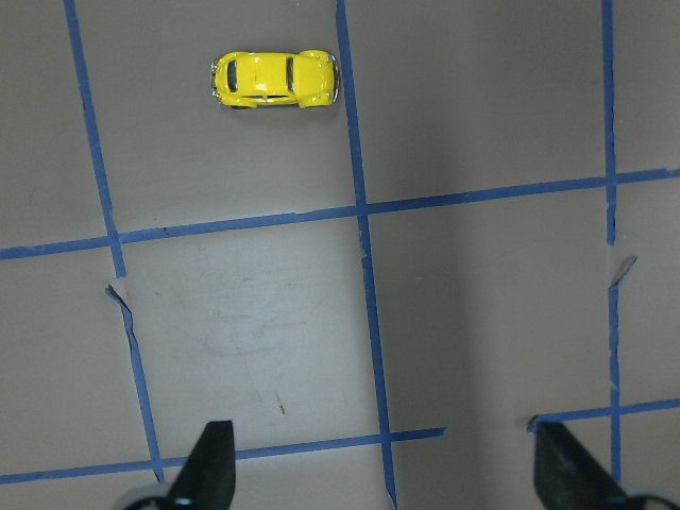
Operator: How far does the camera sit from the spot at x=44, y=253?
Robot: around 47.8 centimeters
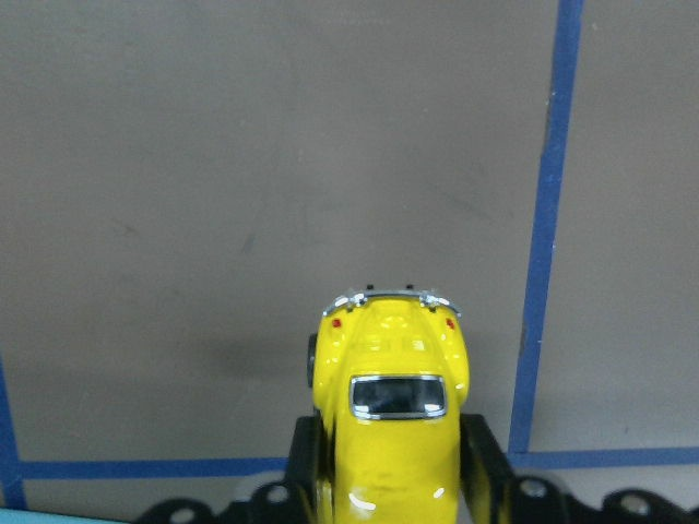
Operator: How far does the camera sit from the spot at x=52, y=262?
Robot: around 21.0 centimeters
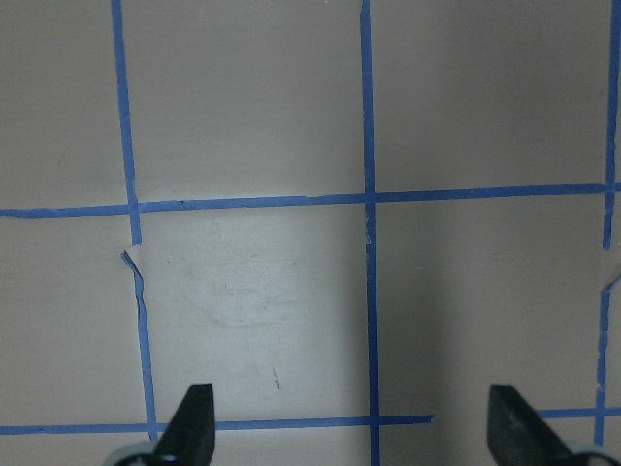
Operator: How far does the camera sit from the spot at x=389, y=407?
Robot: around 48.3 centimeters
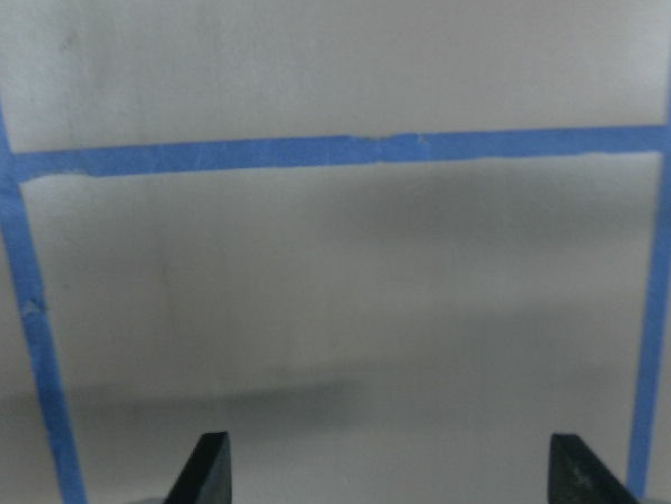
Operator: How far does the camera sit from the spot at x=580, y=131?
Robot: around 18.9 centimeters
